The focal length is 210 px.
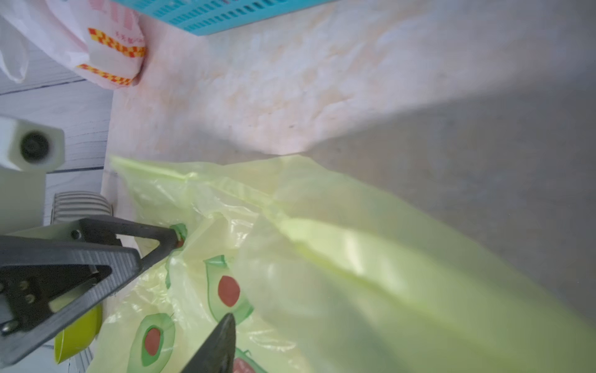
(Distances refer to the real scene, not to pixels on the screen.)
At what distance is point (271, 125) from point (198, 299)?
0.142 meters

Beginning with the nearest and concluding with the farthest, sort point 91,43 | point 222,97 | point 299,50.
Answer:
point 299,50, point 222,97, point 91,43

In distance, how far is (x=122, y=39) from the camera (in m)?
0.293

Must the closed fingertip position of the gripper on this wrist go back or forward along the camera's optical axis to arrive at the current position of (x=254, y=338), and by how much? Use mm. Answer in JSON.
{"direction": "forward", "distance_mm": 52}

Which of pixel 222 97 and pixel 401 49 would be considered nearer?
pixel 401 49

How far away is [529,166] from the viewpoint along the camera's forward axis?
71 mm

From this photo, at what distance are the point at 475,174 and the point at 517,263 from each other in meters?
0.031

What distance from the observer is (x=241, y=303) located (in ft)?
0.529

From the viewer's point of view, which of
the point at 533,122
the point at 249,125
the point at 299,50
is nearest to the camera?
the point at 533,122

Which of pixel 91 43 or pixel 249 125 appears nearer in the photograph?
pixel 249 125

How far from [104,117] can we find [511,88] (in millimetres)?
705

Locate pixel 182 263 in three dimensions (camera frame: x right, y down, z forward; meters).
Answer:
(-0.097, 0.054, 0.181)

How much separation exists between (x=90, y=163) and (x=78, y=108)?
4.57 inches

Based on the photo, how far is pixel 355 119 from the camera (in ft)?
0.366

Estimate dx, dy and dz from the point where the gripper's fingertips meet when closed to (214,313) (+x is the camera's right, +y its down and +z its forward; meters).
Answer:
(-0.062, 0.034, 0.067)

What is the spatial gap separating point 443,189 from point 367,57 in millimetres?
74

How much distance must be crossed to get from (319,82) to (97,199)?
0.466 meters

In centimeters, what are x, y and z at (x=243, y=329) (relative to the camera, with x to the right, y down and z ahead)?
(-3.7, 9.1, 15.2)

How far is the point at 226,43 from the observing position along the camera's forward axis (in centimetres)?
19.8

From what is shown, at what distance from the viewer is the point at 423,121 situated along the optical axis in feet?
0.301

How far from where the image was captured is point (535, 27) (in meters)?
0.073

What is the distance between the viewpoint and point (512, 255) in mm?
72

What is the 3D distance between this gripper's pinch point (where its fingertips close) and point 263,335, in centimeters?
6.6

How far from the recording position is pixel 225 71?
195 millimetres

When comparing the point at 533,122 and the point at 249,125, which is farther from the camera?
the point at 249,125

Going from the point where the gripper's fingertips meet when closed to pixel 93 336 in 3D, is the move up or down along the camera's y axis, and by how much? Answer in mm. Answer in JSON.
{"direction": "down", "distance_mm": 180}

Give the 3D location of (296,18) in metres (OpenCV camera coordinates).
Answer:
(0.001, -0.114, 0.144)
